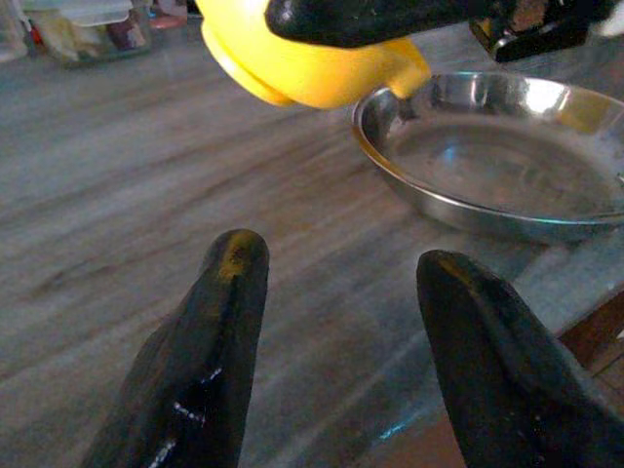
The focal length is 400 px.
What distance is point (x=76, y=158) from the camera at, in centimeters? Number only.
23.1

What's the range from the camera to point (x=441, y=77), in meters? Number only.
0.236

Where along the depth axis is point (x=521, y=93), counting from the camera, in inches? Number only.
9.2

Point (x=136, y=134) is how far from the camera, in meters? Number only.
0.253

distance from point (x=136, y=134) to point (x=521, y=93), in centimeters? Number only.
23.9

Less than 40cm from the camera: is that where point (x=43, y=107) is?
yep

